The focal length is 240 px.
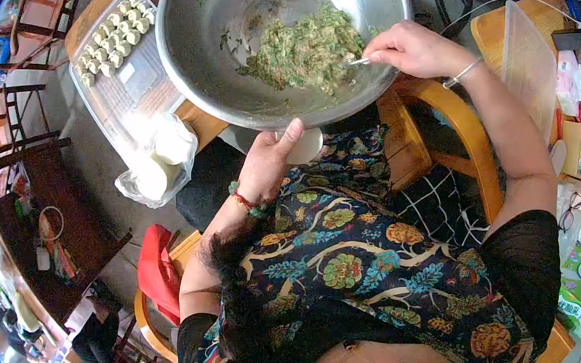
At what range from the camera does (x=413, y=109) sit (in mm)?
584

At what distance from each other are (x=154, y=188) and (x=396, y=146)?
1.964 ft

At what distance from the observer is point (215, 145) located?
577 millimetres

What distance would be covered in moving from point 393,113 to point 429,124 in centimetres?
13.0

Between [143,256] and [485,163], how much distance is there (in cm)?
106.5

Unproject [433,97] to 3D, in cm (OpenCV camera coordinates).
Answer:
(33.9, -20.8, 46.8)

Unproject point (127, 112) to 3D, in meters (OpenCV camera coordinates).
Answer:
(-0.353, -0.147, 0.402)

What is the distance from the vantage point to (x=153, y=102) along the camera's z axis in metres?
0.401

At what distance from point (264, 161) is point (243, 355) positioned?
223 mm

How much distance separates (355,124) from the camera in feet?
1.483

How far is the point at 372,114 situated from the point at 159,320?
2.916ft

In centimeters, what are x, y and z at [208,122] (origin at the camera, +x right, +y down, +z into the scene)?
(-16.1, -11.3, 42.9)

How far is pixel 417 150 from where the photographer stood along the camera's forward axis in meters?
0.602

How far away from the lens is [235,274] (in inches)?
9.42

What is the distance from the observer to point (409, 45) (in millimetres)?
205

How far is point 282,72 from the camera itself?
39.0 centimetres

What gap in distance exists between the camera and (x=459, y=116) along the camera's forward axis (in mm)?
436
